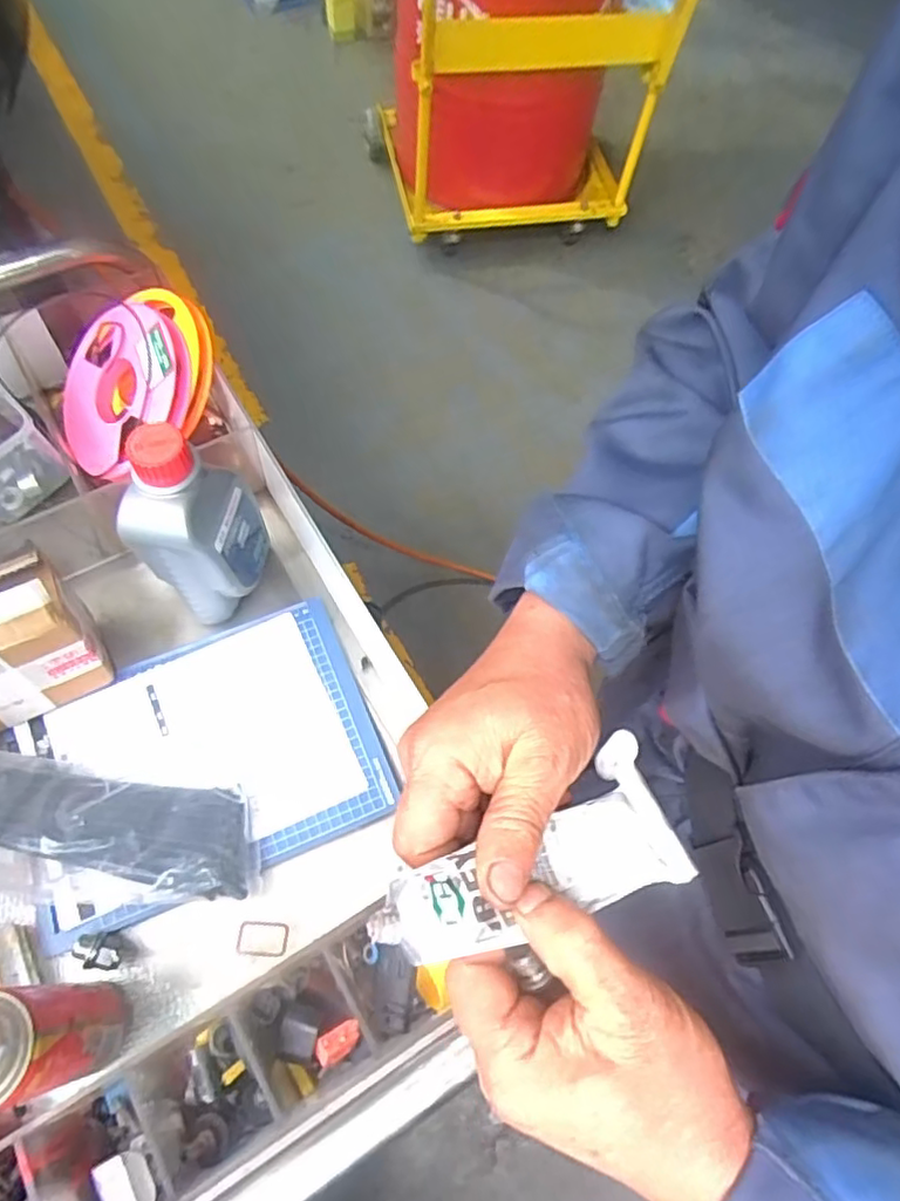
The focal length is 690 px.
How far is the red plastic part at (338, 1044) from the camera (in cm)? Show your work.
Endpoints: (315, 1058), (360, 1030)
True span ≈ 3.8 cm
Span in pixels = √((360 - 315)² + (1058 - 1030)²) = 53 px
Depth = focal length · true span / span in pixels = 690 · 3.8 / 53 = 49.5 cm
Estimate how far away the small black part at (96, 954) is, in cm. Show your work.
Endpoints: (71, 951), (120, 951)
True span ≈ 3.8 cm
Span in pixels = 120 - 71 = 49 px
Depth = focal length · true span / span in pixels = 690 · 3.8 / 49 = 53.5 cm
